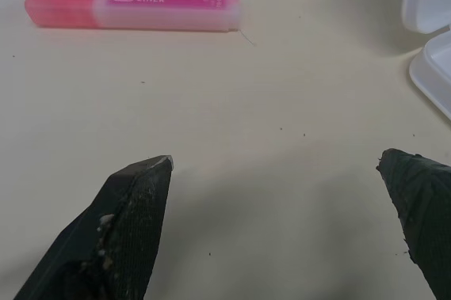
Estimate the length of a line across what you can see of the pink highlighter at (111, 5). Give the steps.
Real span: about 10.5 cm
Endpoints: (25, 0), (239, 14)
Span in pixels = sqrt((239 - 25)^2 + (14 - 0)^2) = 214 px
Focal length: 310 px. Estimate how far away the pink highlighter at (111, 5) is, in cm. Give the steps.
Depth = focal length * real span / span in pixels = 310 * 10.5 / 214 = 15.2 cm
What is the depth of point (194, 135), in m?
0.135
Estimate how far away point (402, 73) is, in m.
0.166
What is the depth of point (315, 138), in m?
0.140
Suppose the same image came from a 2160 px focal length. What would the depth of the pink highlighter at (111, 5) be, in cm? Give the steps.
Depth = focal length * real span / span in pixels = 2160 * 10.5 / 214 = 106.0 cm
